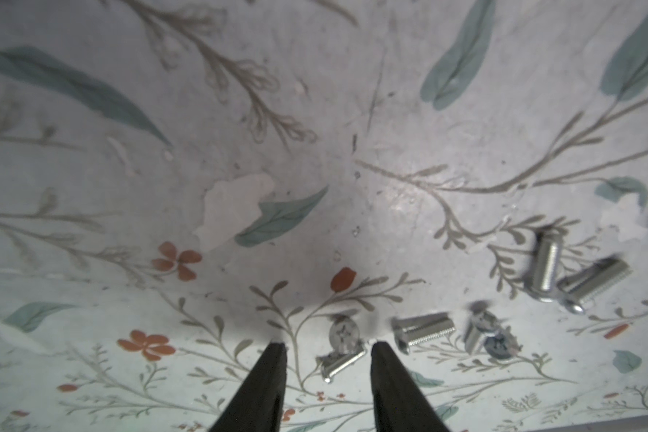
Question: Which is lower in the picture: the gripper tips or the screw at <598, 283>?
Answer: The gripper tips.

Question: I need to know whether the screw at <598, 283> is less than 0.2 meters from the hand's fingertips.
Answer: Yes.

